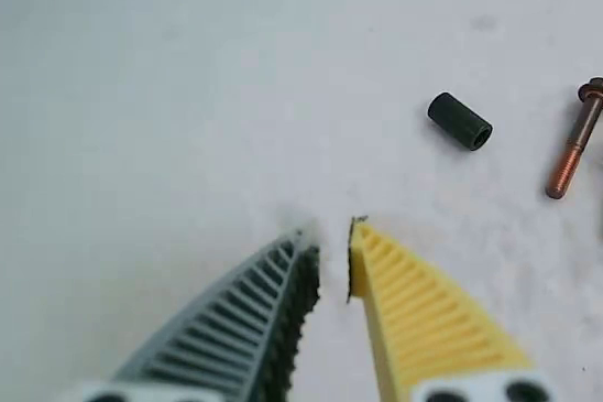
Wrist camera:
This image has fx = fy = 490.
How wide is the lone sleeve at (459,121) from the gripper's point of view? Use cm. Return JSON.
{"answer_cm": 2.0}
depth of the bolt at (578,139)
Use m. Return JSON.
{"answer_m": 0.269}
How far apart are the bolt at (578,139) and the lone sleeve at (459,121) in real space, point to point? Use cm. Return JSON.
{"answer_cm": 6.3}
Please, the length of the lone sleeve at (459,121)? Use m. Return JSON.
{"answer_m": 0.039}
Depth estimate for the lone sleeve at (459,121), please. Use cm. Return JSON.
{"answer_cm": 28.1}
